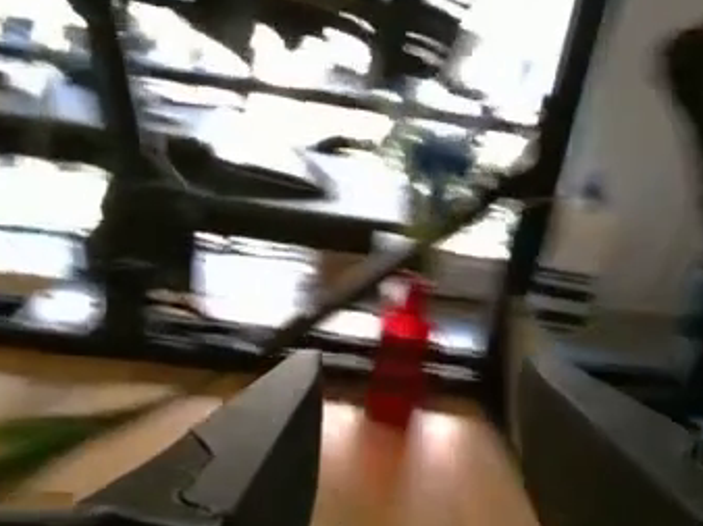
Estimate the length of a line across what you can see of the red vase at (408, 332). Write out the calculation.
Real span ~ 13.8 cm
Endpoints: (390, 423), (419, 278)
Span in pixels = sqrt((419 - 390)**2 + (423 - 278)**2) = 148 px
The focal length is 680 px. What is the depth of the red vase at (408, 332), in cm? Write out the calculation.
Depth = focal length * real span / span in pixels = 680 * 13.8 / 148 = 63.4 cm
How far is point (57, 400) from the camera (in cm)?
55.9
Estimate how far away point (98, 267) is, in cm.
62.0
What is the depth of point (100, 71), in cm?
58.3
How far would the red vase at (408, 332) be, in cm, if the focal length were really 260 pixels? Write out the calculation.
Depth = focal length * real span / span in pixels = 260 * 13.8 / 148 = 24.2 cm
